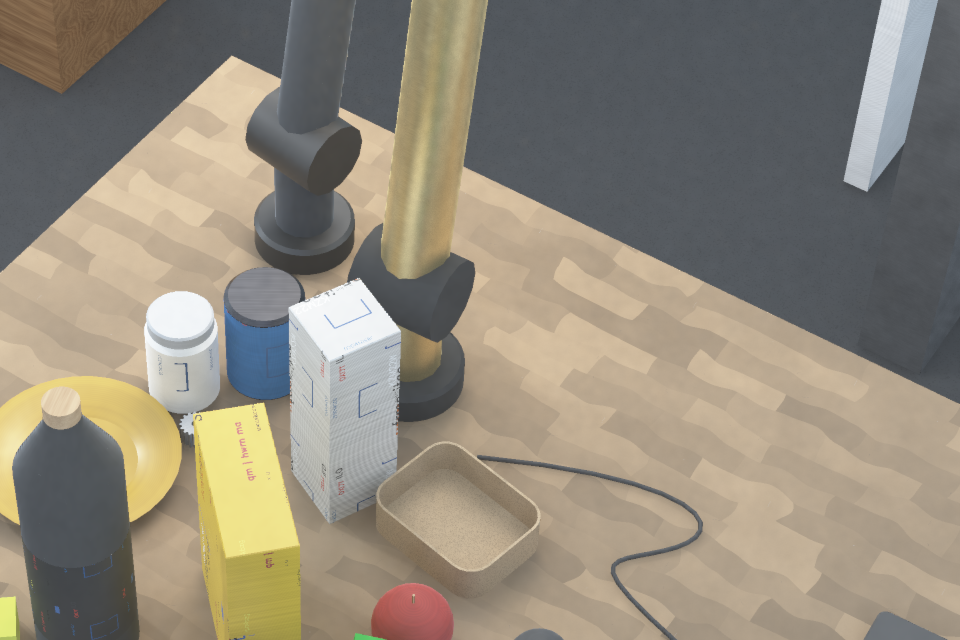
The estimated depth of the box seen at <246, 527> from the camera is 2.03m.
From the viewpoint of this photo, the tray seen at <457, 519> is 2.31m away.
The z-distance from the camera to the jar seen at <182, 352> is 2.31m.
